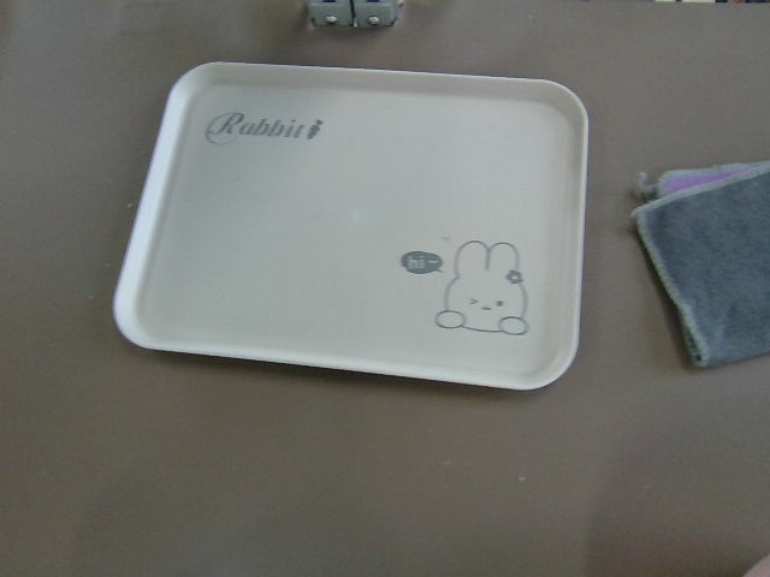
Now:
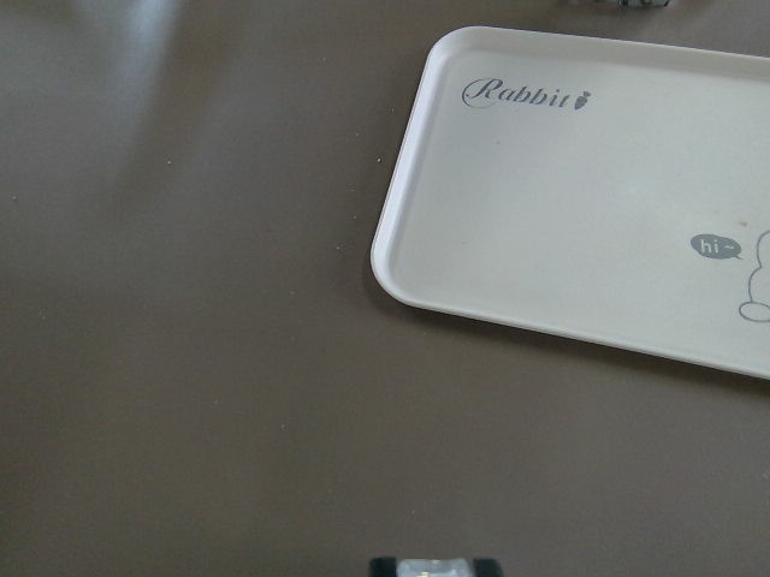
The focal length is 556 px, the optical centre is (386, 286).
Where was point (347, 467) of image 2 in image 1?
[104, 500]
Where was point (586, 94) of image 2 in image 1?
[319, 122]
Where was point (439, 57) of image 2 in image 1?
[182, 96]
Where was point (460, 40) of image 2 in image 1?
[201, 77]
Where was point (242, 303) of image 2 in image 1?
[7, 360]
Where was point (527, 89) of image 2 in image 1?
[266, 121]
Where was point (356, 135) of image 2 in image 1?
[109, 181]
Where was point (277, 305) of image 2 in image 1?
[39, 358]
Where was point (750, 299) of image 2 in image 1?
[445, 309]
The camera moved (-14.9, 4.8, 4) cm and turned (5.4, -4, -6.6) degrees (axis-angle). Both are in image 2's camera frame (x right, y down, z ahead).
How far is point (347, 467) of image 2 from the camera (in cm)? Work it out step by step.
In image 1: (104, 500)
Lens distortion: small
With the camera's turn undone = (104, 500) rotated by (-5.4, 4, 6.6) degrees = (116, 521)
Shift in x = 116 − 347 = -231 px
Pixels from centre = 116 − 386 = -270 px
Depth = (focal length × move right − pixels from centre × move ahead) / shift = (556 × (-14.9) − (-270) × 4) / (-231) = (-8284.4 − (-1080)) / (-231) = -7204.4 / (-231) = 31.2 cm
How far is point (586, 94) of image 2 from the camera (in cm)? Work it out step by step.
In image 1: (319, 122)
Lens distortion: small
With the camera's turn undone = (319, 122) rotated by (-5.4, 4, 6.6) degrees = (375, 174)
Shift in x = 375 − 586 = -211 px
Pixels from centre = 375 − 386 = -11 px
Depth = (focal length × move right − pixels from centre × move ahead) / shift = (556 × (-14.9) − (-11) × 4) / (-211) = (-8284.4 − (-44)) / (-211) = -8240.4 / (-211) = 39.1 cm
